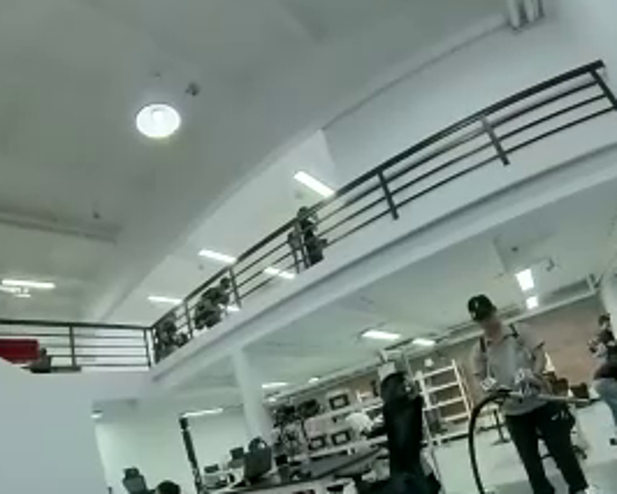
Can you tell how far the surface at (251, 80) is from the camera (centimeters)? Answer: 496 centimeters
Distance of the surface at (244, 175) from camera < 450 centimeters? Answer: no
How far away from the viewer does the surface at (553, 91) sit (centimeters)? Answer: 310 centimeters
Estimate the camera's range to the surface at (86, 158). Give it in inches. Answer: 207 inches
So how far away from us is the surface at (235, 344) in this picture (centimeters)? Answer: 452 centimeters
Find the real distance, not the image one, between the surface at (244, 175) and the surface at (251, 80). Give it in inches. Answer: 55 inches
